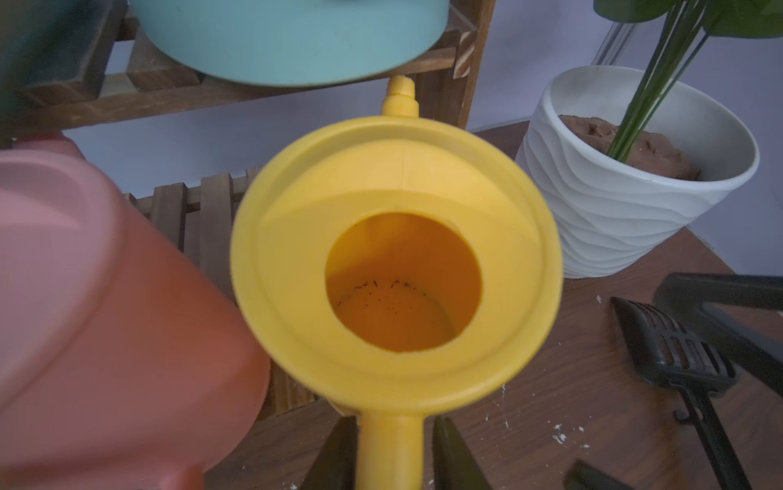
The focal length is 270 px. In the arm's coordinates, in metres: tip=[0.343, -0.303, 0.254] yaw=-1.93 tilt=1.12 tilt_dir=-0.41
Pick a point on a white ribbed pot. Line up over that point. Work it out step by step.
White ribbed pot: pixel (618, 208)
Going straight down, the gripper lands at: (372, 453)
Offset right in the image ≈ 0.223 m
Offset up in the image ≈ 0.171 m
Image right, in the arm's axes = (cos(yaw), sin(yaw)) = (cos(-1.93), sin(-1.93)) = (-0.352, -0.936)
Image up, in the arm's axes = (-sin(yaw), cos(yaw)) = (0.936, -0.352)
Move = offset right × image right + offset up × image up = 0.223 × (-0.352, -0.936) + 0.171 × (0.936, -0.352) = (0.082, -0.269) m
New position = tip + move = (0.343, -0.303) + (0.082, -0.269) = (0.425, -0.572) m
Distance to move = √(0.082² + (-0.269)²) = 0.281 m
Lined up before moving (within 0.02 m)? 0.281 ≥ 0.02, so no
